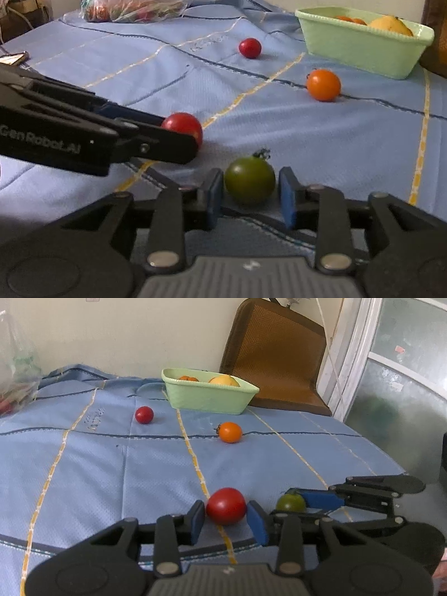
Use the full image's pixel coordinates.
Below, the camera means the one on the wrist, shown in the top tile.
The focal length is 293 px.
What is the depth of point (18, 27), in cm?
60.5
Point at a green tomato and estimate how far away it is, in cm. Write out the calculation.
Pixel: (249, 180)
Opposite edges: (243, 156), (256, 206)
Apparent size = √((256 − 243)² + (206 − 156)²) = 52 px
Real size ≈ 2.6 cm
Distance from the camera = focal length × real size / apparent size = 293 × 2.6 / 52 = 14.7 cm
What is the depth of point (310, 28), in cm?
33.1
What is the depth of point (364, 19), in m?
0.43
